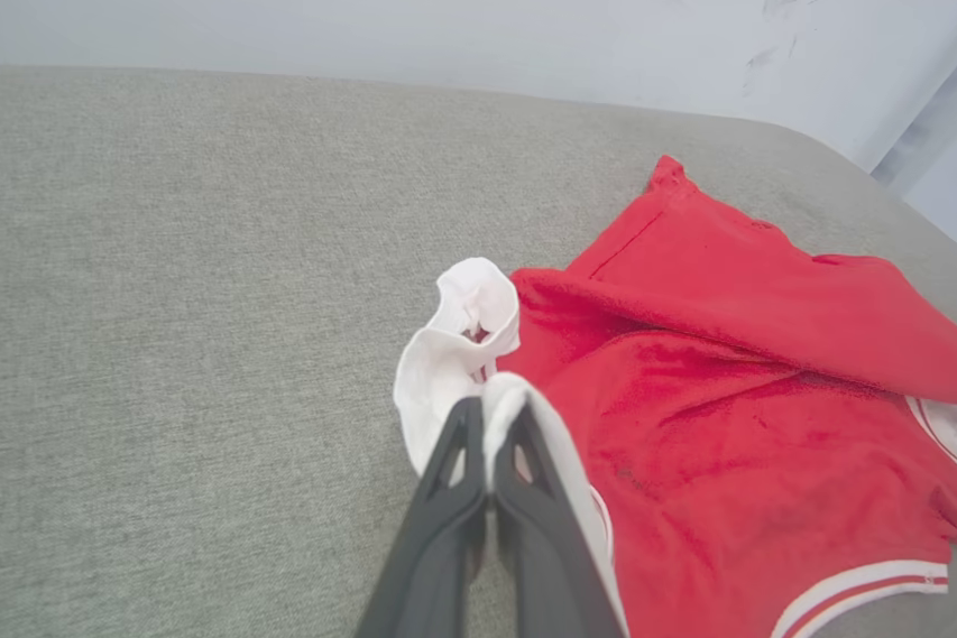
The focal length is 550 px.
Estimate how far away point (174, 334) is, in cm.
21.4
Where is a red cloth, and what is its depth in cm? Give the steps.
Location: (729, 354)
Edges: (614, 222), (901, 588)
Size in the image = sqrt((901 - 614)**2 + (588 - 222)**2) = 465 px
Actual size ~ 24.5 cm
Depth = focal length * actual size / size in the image = 550 * 24.5 / 465 = 29.0 cm
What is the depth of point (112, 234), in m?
0.238
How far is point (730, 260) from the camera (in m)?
0.344
